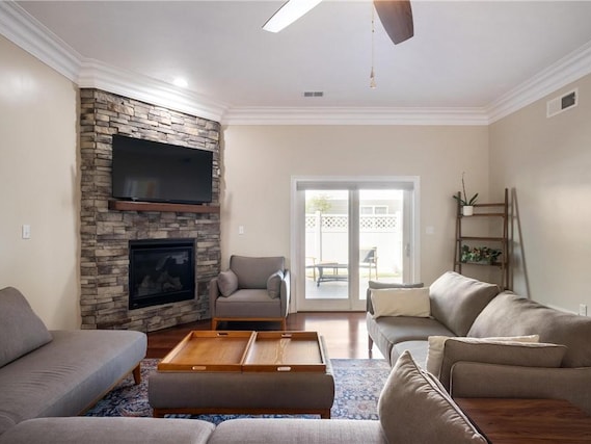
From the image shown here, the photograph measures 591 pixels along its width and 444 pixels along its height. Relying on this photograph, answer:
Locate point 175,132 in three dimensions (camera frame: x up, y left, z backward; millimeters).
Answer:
(1101, 1483, -4074)

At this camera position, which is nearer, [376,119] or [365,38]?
[365,38]

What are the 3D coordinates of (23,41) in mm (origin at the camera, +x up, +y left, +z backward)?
(1477, 2223, -2709)

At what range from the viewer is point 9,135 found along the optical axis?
103 inches

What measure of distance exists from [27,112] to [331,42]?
2651 millimetres

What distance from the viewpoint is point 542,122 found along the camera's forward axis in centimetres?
361

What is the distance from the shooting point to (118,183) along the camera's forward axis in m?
3.51

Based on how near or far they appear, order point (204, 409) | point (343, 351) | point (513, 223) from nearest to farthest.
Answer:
point (204, 409) → point (343, 351) → point (513, 223)

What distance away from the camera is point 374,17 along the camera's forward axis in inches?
97.6

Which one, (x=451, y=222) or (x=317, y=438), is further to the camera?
(x=451, y=222)

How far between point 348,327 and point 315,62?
9.77ft

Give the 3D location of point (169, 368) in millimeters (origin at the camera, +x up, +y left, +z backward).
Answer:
(-848, 727, -1914)

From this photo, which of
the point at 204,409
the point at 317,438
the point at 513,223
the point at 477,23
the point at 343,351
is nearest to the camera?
the point at 317,438

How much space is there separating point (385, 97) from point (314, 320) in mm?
2977

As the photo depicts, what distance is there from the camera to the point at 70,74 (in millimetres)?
3275

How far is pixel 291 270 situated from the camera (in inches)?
182

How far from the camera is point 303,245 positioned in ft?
15.5

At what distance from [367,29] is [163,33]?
1.69 meters

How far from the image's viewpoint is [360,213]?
471 centimetres

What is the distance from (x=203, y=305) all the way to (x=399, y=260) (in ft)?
9.21

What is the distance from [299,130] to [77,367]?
3.72 m

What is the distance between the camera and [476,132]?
465 centimetres
